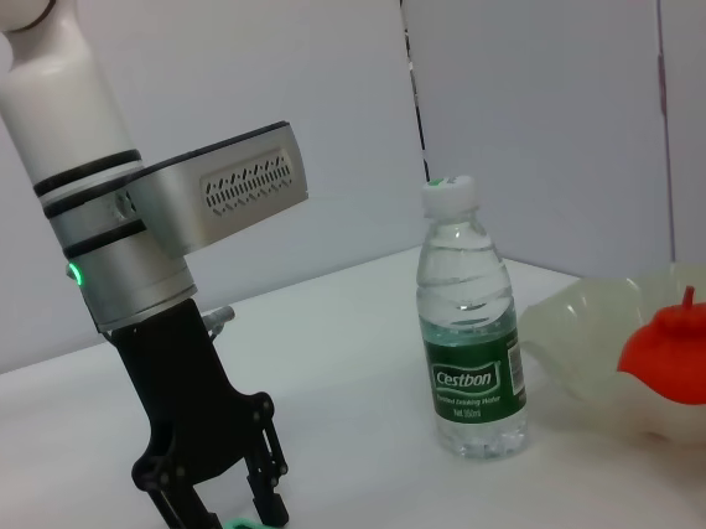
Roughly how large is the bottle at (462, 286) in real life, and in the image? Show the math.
Actual size ≈ 17.8 cm
Opposite edges: (446, 178), (488, 457)
Apparent size = √((488 - 446)² + (457 - 178)²) = 282 px
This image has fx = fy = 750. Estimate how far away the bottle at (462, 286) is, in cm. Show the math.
Distance from the camera = focal length × actual size / apparent size = 750 × 17.8 / 282 = 47.3 cm
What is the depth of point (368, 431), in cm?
55.0
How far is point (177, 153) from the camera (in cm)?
87.8
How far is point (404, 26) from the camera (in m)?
0.936
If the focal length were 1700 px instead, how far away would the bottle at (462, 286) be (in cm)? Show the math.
Distance from the camera = focal length × actual size / apparent size = 1700 × 17.8 / 282 = 107.3 cm
